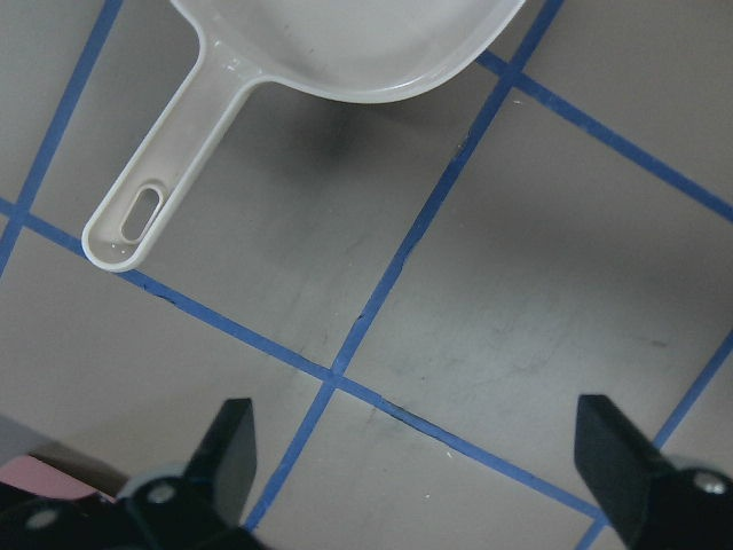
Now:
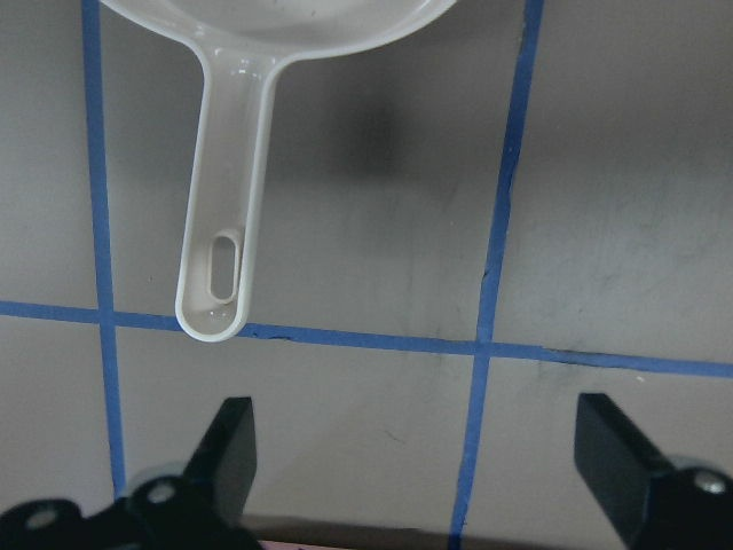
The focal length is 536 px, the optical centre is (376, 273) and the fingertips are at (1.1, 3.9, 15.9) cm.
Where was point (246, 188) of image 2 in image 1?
[190, 159]
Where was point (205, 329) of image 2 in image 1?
[101, 256]
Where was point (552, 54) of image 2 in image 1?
[478, 168]
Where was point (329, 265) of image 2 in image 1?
[234, 254]
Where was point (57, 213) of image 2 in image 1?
[20, 107]
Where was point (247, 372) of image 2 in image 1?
[123, 316]
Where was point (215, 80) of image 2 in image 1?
[206, 63]
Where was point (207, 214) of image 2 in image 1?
[148, 165]
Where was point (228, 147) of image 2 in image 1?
[191, 120]
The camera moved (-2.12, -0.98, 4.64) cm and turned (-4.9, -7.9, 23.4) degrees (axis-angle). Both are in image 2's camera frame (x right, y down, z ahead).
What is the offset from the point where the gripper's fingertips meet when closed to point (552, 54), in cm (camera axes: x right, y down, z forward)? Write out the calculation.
Same point in image 1: (478, 168)
Lens distortion: small
With the camera's turn undone = (478, 168) rotated by (4.9, 7.9, -23.4) degrees = (495, 67)
Shift in x = 495 - 552 = -57 px
Pixels from centre = 495 - 376 = 119 px
Depth = (focal length · move right - pixels from centre · move ahead) / shift = (536 · (-2.12) - 119 · 4.64) / (-57) = (-1136.32 - 552.16) / (-57) = -1688.48 / (-57) = 29.6 cm
Right of the camera = (x - centre x) · depth / focal length = (552 - 376) · 29.6 / 536 = 9.7 cm
Down from the camera = (y - centre y) · depth / focal length = (54 - 273) · 29.6 / 536 = -12.1 cm
Offset = (right, down, depth) - fingertips = (9.7, -12.1, 29.6) - (1.1, 3.9, 15.9) = (8.6, -16.0, 13.7) cm
Between the fingers? no
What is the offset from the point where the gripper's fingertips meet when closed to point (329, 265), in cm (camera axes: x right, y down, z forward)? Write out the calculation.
Same point in image 1: (234, 254)
Lens distortion: small
With the camera's turn undone = (234, 254) rotated by (4.9, 7.9, -23.4) degrees = (304, 252)
Shift in x = 304 - 329 = -25 px
Pixels from centre = 304 - 376 = -72 px
Depth = (focal length · move right - pixels from centre · move ahead) / shift = (536 · (-2.12) - (-72) · 4.64) / (-25) = (-1136.32 - (-334.08)) / (-25) = -802.24 / (-25) = 32.1 cm
Right of the camera = (x - centre x) · depth / focal length = (329 - 376) · 32.1 / 536 = -2.8 cm
Down from the camera = (y - centre y) · depth / focal length = (265 - 273) · 32.1 / 536 = -0.5 cm
Offset = (right, down, depth) - fingertips = (-2.8, -0.5, 32.1) - (1.1, 3.9, 15.9) = (-3.9, -4.4, 16.2) cm
Between the fingers? no
